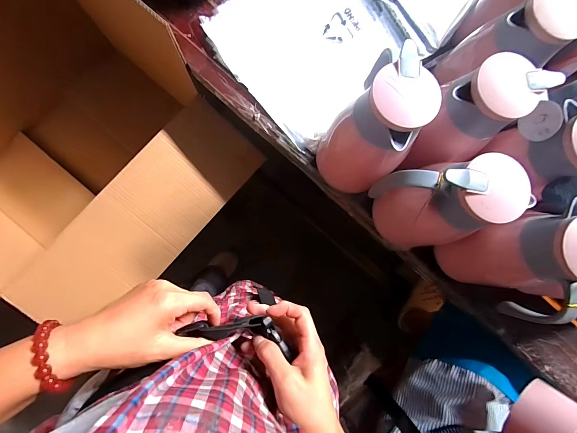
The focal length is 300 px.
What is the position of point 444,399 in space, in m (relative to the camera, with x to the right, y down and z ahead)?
(0.319, 0.374, 0.615)

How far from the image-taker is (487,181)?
367 millimetres

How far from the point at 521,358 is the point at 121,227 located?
906mm

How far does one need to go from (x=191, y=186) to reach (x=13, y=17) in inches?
24.99

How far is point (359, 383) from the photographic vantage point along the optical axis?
2.649 ft

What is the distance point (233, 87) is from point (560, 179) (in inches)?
22.47

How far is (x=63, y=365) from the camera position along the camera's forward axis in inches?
9.58

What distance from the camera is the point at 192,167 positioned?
0.725m

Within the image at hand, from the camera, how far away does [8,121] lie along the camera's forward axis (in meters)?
0.898

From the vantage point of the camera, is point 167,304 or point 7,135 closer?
point 167,304

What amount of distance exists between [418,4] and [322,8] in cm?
21.0

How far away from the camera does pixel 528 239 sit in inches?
16.70

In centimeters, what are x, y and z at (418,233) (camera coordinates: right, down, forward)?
(22.1, 2.8, 51.2)

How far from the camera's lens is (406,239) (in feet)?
1.805

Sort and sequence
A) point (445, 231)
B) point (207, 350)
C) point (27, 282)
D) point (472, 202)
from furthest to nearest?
1. point (27, 282)
2. point (445, 231)
3. point (472, 202)
4. point (207, 350)

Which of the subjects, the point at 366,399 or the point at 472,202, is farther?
the point at 366,399

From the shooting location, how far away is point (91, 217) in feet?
2.289

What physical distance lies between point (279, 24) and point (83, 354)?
0.666 metres

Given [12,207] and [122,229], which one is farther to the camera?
[12,207]

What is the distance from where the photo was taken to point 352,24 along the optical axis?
636 mm

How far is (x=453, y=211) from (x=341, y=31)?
0.457m

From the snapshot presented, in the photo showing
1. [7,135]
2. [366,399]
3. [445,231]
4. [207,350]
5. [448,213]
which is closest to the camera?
[207,350]

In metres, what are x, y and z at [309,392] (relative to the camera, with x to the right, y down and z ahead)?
(0.020, 0.168, 0.288)
